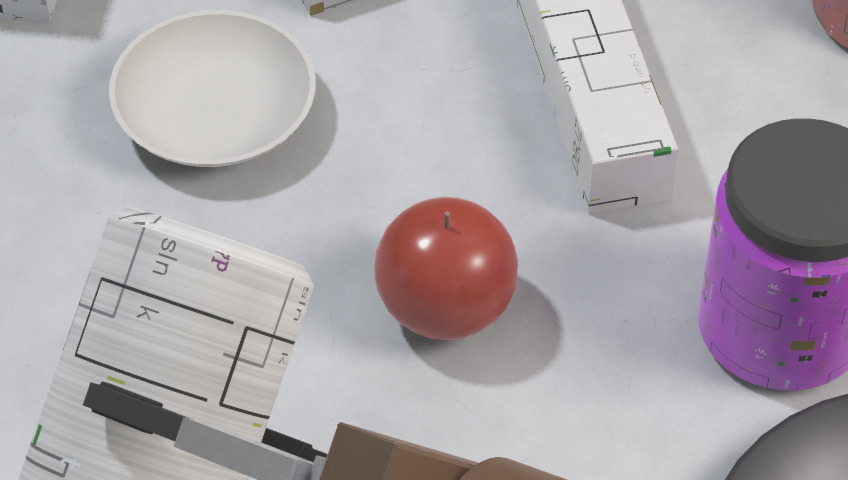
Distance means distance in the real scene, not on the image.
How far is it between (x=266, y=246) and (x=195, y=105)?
0.098 meters

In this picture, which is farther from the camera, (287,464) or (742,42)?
(742,42)

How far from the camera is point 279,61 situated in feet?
4.124

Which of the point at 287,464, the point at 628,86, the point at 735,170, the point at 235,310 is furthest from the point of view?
the point at 628,86

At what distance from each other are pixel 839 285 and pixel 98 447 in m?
0.358

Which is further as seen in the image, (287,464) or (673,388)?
(673,388)

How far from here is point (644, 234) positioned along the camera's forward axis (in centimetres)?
120.2

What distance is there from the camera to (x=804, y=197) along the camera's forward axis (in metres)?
1.069

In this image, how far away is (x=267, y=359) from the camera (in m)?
0.922

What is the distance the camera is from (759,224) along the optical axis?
1.061m

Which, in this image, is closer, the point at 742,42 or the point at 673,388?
the point at 673,388

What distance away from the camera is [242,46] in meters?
1.266

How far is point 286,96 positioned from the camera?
124.7cm

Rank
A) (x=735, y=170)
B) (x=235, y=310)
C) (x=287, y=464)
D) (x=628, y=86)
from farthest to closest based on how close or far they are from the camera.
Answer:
(x=628, y=86)
(x=735, y=170)
(x=235, y=310)
(x=287, y=464)

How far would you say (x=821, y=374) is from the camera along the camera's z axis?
1.130 meters

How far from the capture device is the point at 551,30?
4.042 feet

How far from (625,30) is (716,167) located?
0.084 m

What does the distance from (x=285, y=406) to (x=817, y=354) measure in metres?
0.251

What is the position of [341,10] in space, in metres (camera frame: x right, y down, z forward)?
(-0.045, -0.124, 1.296)

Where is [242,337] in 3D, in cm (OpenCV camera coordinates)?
(-6.9, 3.7, 91.1)

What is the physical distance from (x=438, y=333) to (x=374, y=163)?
131 millimetres

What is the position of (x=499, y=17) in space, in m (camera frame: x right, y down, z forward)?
(0.041, -0.120, 1.293)

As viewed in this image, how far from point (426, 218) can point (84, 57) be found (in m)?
0.249
